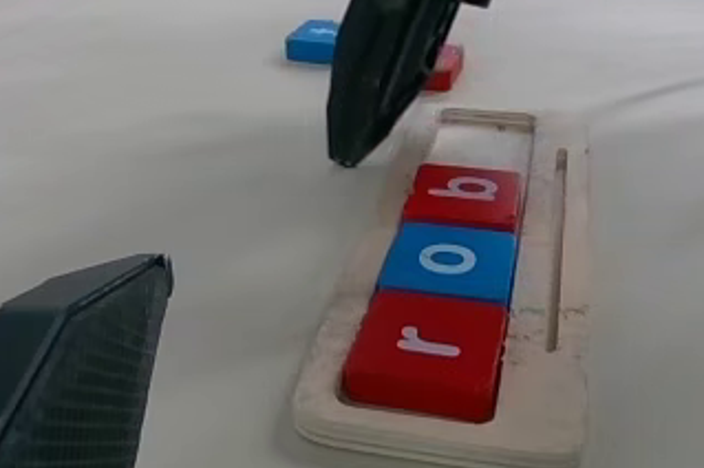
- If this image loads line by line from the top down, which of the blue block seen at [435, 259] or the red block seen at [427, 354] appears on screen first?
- The blue block
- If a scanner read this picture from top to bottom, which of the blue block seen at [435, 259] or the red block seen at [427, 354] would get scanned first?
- The blue block
